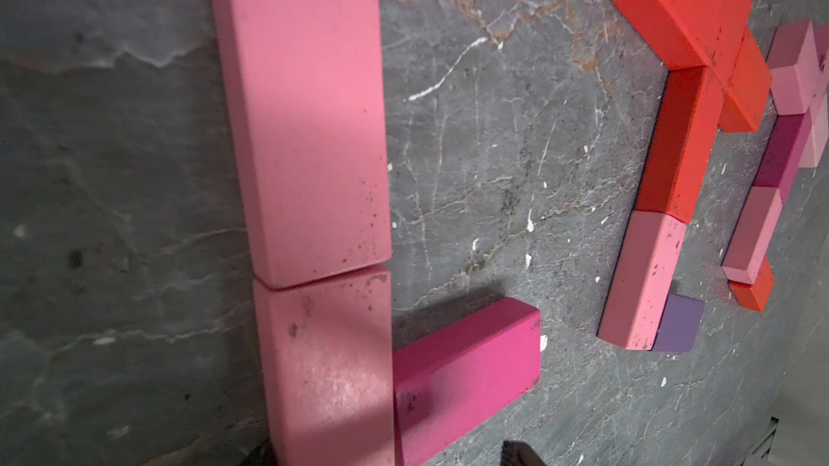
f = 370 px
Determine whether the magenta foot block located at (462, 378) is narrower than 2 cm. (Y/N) N
